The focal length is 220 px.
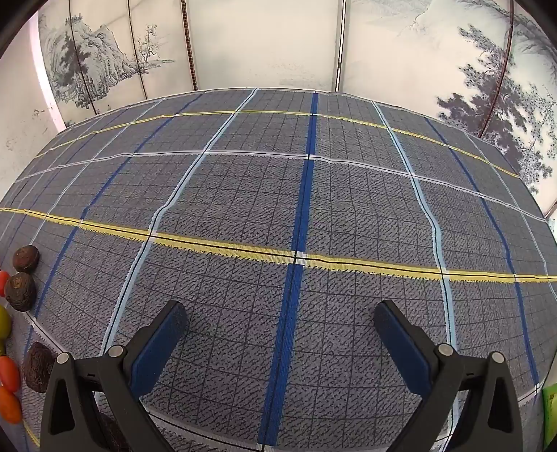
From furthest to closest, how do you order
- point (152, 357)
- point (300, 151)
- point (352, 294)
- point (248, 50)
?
point (248, 50), point (300, 151), point (352, 294), point (152, 357)

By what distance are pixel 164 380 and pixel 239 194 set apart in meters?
0.136

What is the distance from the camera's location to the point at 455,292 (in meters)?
0.110

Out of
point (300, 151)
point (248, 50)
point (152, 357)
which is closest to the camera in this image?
point (152, 357)

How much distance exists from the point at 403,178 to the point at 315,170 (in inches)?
3.38

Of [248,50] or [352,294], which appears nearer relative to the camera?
[352,294]

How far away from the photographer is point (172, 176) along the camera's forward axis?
7.36 inches

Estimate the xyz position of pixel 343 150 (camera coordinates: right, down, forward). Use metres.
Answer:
(0.065, -0.076, 0.208)

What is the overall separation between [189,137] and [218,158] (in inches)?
2.84

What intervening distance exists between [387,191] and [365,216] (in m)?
0.041

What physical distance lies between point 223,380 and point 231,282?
0.181 feet

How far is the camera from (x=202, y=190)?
173 millimetres

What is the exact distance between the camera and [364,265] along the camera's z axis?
12.7cm

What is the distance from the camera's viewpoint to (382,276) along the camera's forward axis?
12.2 centimetres

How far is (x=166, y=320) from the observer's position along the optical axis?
8.0 centimetres

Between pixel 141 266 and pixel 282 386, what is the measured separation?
11.4cm

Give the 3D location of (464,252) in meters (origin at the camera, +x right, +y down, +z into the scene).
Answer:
(0.148, 0.018, 0.130)

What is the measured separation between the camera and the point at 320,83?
599mm

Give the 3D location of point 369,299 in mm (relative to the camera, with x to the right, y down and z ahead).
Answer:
(52, 41, 114)

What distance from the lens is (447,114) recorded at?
464 millimetres

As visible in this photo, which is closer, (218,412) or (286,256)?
(218,412)

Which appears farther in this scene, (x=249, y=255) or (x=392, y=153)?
(x=392, y=153)

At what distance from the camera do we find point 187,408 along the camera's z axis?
0.248ft
